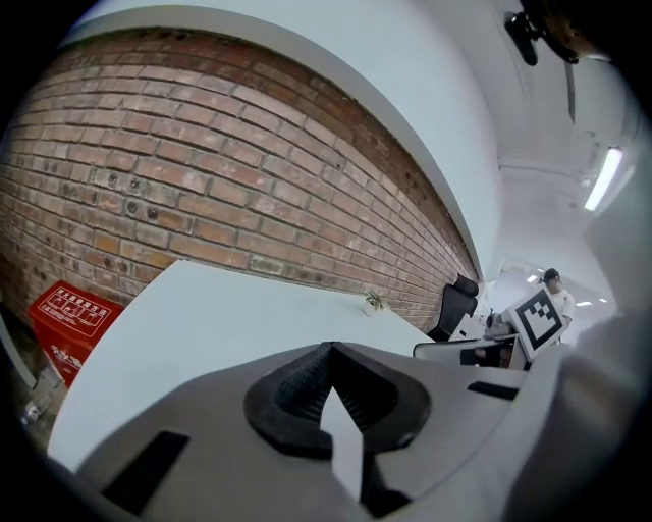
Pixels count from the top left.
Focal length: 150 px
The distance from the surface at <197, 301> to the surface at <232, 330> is 0.10 m.
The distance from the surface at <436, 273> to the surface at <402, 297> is 0.43 m.
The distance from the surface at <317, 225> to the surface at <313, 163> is 0.20 m.
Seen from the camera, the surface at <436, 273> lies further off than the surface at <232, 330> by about 0.84 m.
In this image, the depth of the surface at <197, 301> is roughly 0.24 m.
